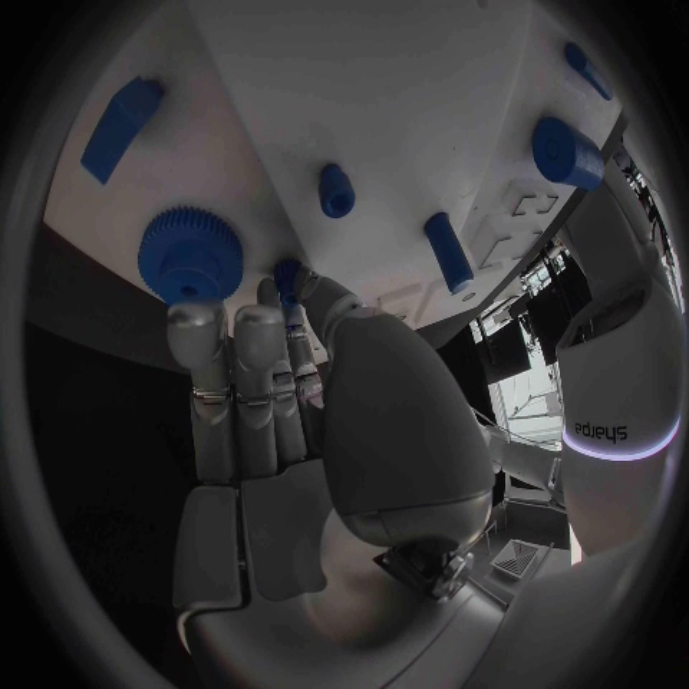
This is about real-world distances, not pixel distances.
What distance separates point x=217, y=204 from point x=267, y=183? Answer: The segment joining point x=217, y=204 and point x=267, y=183 has a length of 2.6 cm.
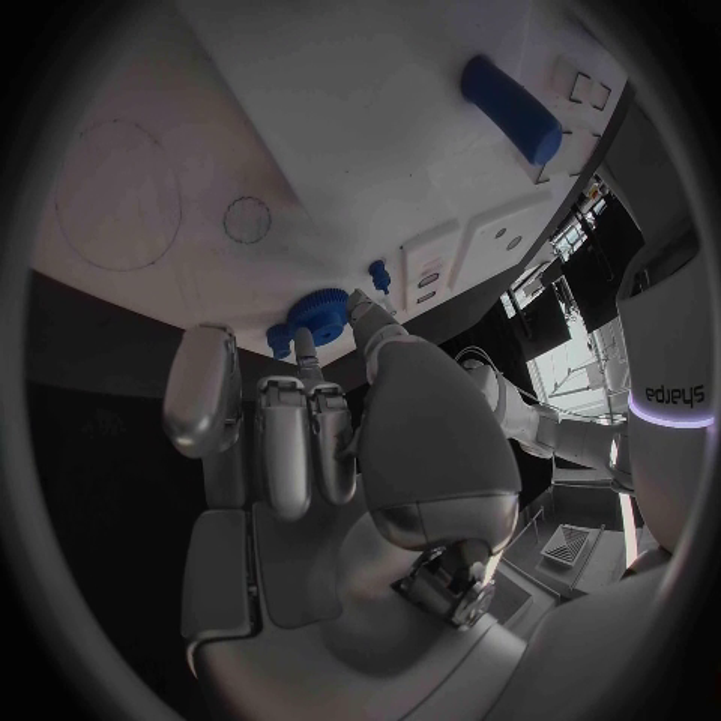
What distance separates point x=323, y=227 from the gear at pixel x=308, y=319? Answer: The segment joining point x=323, y=227 and the gear at pixel x=308, y=319 has a length of 6.9 cm.
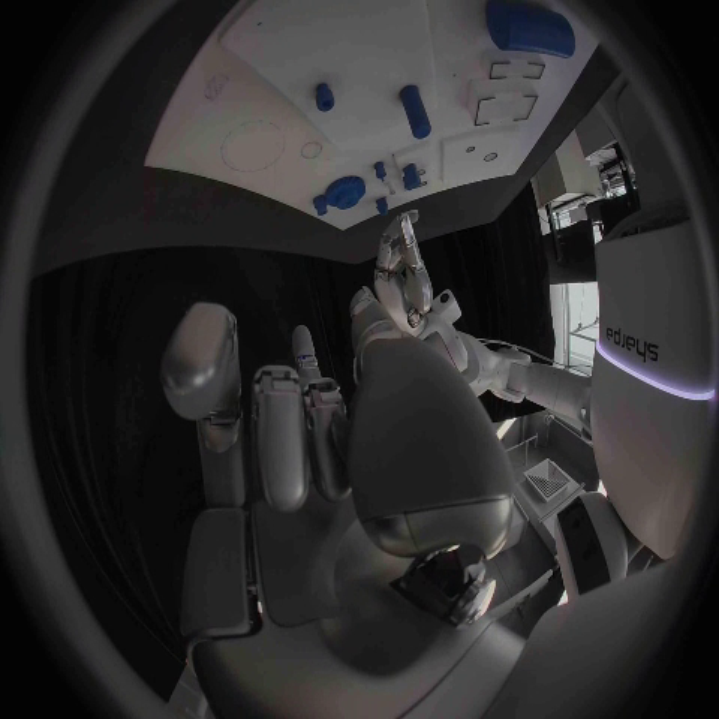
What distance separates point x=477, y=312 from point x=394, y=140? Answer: The segment joining point x=477, y=312 and point x=394, y=140 has a length of 138.5 cm.
